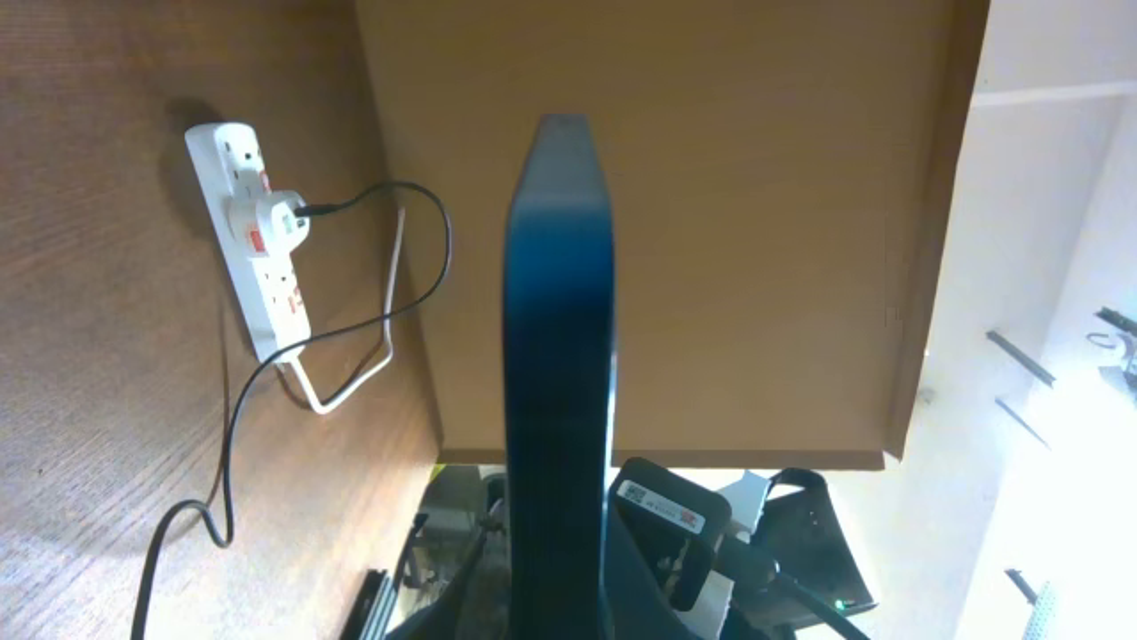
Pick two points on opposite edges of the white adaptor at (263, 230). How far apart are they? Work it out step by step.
Actual span ≈ 19.6 cm
Endpoints: (229, 123), (298, 340)
Span in pixels = √((298 - 229)² + (340 - 123)²) = 228 px
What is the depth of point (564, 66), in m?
0.764
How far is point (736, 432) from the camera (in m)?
0.989
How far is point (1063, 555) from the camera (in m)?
2.340
